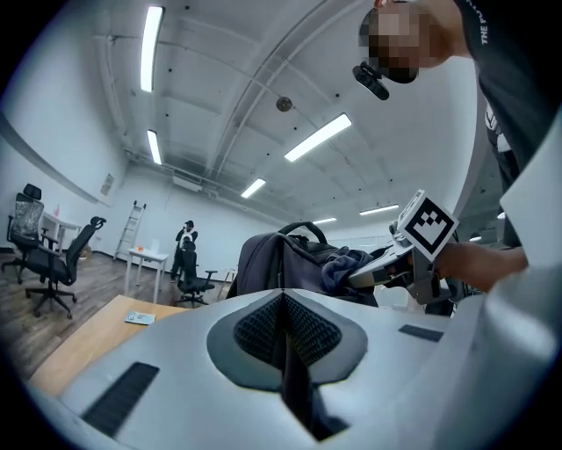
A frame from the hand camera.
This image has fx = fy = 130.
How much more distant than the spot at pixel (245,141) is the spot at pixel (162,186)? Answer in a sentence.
The depth gap between the spot at pixel (245,141) and the farther spot at pixel (162,186) is 0.51 m.
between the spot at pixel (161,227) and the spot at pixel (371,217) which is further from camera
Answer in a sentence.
Seen from the camera, of the spot at pixel (161,227) and the spot at pixel (371,217) the further one is the spot at pixel (371,217).
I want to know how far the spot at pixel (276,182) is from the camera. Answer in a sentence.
The camera depth at the spot at pixel (276,182) is 4.48 m.
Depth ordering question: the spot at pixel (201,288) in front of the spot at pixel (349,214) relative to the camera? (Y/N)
Y.
